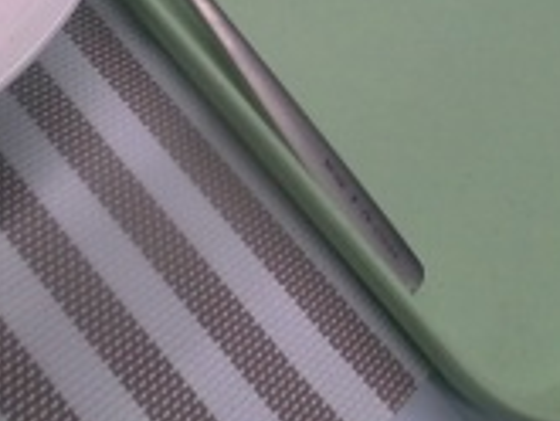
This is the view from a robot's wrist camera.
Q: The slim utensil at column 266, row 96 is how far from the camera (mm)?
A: 193 mm
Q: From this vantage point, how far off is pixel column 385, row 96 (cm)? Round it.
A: 21 cm
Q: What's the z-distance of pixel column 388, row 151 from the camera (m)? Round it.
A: 0.20 m
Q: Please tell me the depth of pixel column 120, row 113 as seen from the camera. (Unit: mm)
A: 178 mm
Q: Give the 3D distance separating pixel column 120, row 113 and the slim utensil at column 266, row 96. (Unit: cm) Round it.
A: 4 cm
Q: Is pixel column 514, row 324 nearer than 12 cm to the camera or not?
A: no
